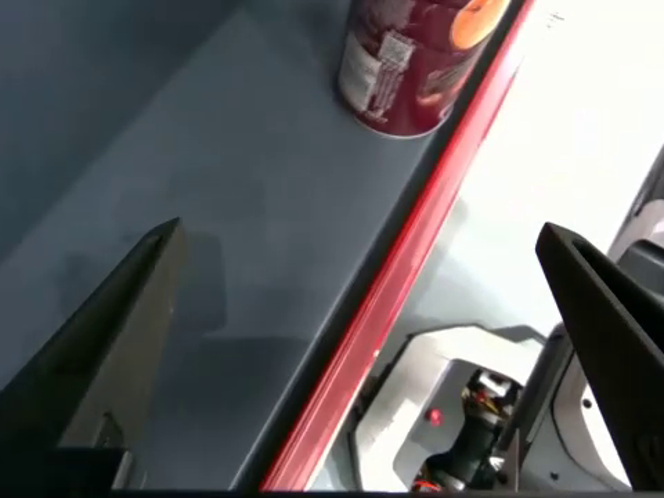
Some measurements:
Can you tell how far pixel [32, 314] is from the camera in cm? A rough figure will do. 19
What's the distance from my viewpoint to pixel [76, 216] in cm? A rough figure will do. 21
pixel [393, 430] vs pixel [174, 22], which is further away pixel [393, 430]
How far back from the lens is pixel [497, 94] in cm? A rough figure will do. 27
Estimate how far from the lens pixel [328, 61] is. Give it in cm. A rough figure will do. 26
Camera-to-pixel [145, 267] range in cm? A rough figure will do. 10
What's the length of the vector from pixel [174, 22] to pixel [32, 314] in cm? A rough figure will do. 17
